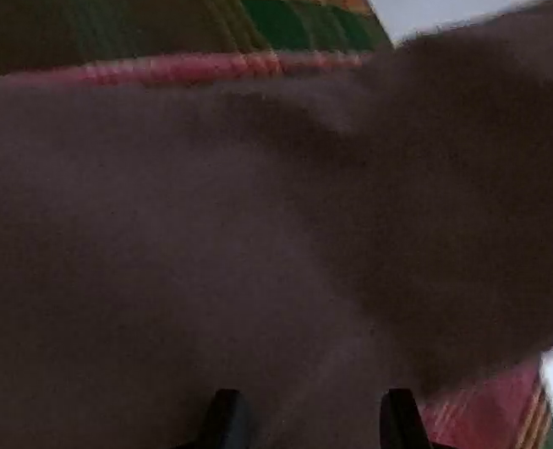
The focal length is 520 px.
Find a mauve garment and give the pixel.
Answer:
(1, 267)

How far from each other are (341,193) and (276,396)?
0.245ft

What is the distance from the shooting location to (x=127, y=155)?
137mm

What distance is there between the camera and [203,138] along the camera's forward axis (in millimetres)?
157

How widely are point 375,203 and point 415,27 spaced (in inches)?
47.24

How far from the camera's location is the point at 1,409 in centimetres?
9.3

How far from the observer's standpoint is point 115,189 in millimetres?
130

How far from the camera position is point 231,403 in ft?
0.36

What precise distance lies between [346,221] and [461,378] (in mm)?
66

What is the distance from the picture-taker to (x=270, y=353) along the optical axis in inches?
5.40

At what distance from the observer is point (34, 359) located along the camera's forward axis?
102 millimetres

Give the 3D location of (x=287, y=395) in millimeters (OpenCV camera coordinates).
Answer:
(3, 46, 135)

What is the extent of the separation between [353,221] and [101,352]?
0.313 ft

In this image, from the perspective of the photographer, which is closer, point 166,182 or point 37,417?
point 37,417

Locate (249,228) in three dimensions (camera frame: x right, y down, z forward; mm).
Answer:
(-8, 1, 152)

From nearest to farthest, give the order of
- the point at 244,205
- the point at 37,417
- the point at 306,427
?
the point at 37,417, the point at 306,427, the point at 244,205

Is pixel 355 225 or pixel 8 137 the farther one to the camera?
pixel 355 225

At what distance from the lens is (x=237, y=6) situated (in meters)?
0.22
